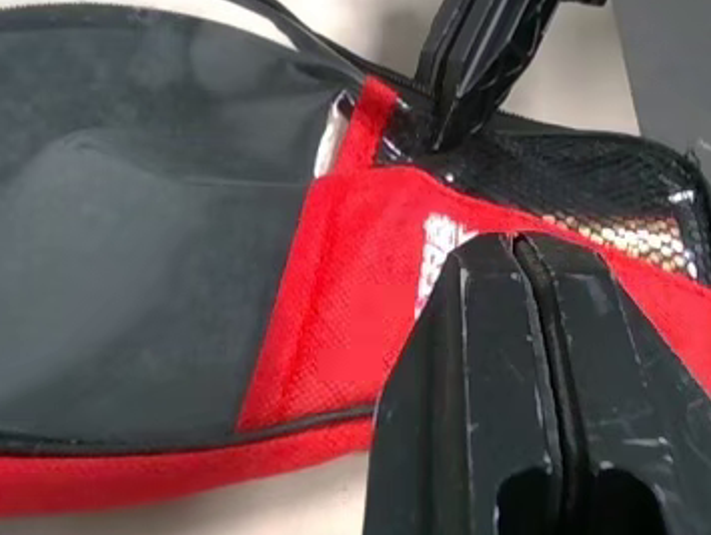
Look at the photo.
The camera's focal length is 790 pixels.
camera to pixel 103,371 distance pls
Approx. 8.0 inches
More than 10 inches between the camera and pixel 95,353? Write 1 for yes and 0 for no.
0
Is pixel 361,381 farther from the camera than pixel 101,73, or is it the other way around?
Pixel 101,73
